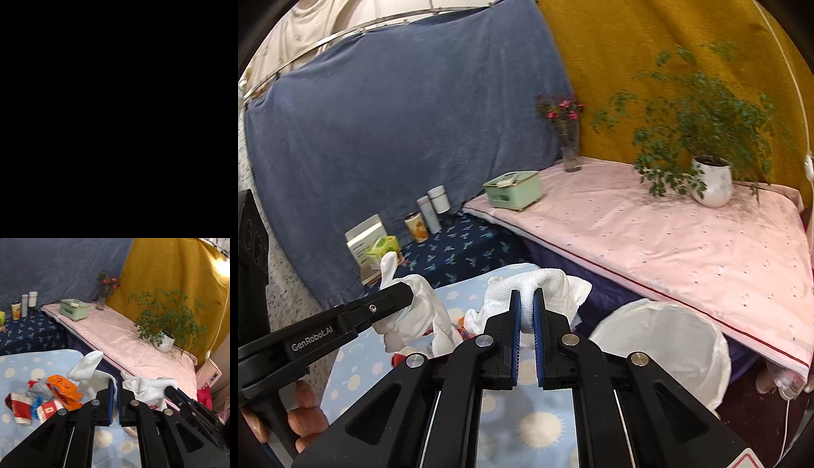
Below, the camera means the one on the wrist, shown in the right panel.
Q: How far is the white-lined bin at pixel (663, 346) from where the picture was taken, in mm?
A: That's 378 mm.
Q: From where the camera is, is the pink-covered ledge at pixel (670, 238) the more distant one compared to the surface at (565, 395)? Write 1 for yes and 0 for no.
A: 1
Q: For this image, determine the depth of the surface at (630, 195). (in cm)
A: Close to 71.1 cm.
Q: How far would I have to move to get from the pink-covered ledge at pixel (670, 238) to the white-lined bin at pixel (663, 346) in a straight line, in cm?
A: That's roughly 25.6 cm.
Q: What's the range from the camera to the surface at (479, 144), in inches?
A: The depth is 41.4 in.
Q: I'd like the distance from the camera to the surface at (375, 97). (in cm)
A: The surface at (375, 97) sits about 67.8 cm away.
